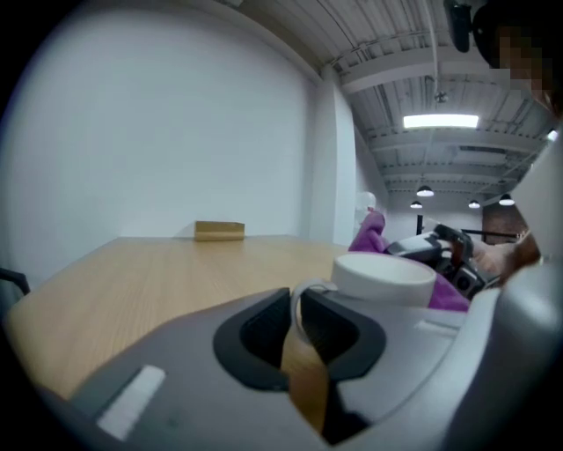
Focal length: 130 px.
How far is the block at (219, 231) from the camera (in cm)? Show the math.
Physical size ~ 21.8 cm
Endpoints: (194, 231), (244, 231)
Apparent size = 244 - 194 = 50 px
Distance = focal length * physical size / apparent size = 130 * 21.8 / 50 = 56.7 cm
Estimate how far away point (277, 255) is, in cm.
44.0
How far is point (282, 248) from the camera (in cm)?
53.6
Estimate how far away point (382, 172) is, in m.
3.219
